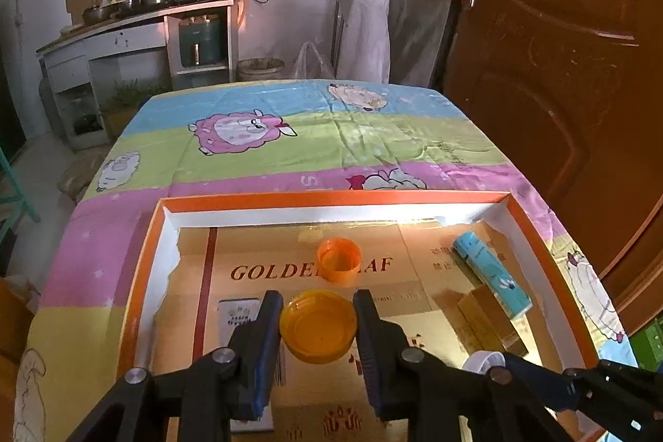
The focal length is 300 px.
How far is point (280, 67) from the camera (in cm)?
153.1
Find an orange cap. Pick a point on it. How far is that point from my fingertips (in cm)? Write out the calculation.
Where the fingertips would meet: at (319, 299), depth ≈ 13.1 cm
Orange cap: at (338, 260), depth ≈ 20.3 cm
Forward = object depth − fingertip depth = 20.3 − 13.1 = 7.2 cm
Right of the fingertips ≈ 1.3 cm
Down from the fingertips ≈ -0.8 cm
Straight-line distance = √(forward² + right² + down²) = √(7.2² + 1.3² + (-0.8)²) = 7.4 cm
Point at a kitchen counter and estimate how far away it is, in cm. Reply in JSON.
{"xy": [139, 25], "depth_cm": 101.5}
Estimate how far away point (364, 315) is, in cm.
10.1
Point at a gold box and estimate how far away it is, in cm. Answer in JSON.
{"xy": [491, 320], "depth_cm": 15.7}
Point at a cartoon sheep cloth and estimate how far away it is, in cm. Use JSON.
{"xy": [323, 135], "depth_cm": 33.2}
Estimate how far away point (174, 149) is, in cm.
30.3
